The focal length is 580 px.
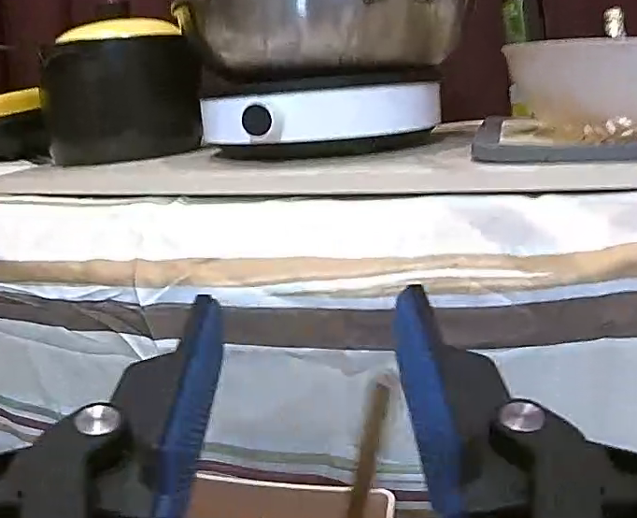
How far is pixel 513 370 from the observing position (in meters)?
0.347

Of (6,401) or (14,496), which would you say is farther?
(6,401)

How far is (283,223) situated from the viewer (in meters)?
0.423

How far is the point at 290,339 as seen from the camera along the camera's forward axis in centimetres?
39.4

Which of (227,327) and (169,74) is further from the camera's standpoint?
(169,74)

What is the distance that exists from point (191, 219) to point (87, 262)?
0.321 ft

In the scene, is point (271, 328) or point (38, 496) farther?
point (271, 328)

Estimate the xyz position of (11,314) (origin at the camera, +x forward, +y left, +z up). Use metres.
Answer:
(0.500, 0.296, -0.063)

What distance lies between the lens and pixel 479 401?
0.089 m

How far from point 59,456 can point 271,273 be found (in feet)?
1.061

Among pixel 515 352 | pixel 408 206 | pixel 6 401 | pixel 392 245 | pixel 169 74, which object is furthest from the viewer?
pixel 169 74

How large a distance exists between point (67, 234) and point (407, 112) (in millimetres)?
330

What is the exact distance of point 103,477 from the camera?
7.6 cm

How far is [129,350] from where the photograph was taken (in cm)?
45.2

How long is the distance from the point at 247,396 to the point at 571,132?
319mm

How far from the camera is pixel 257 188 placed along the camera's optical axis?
470 mm

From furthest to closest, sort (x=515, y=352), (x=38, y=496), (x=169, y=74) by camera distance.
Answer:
1. (x=169, y=74)
2. (x=515, y=352)
3. (x=38, y=496)

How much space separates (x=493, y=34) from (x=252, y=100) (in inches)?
18.21

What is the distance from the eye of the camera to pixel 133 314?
1.438ft

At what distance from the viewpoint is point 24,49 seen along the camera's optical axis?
100.2 cm

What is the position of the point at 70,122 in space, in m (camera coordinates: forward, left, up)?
(0.633, 0.302, 0.158)

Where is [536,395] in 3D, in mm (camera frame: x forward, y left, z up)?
(348, -141, -93)

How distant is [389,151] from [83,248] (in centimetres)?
29.3
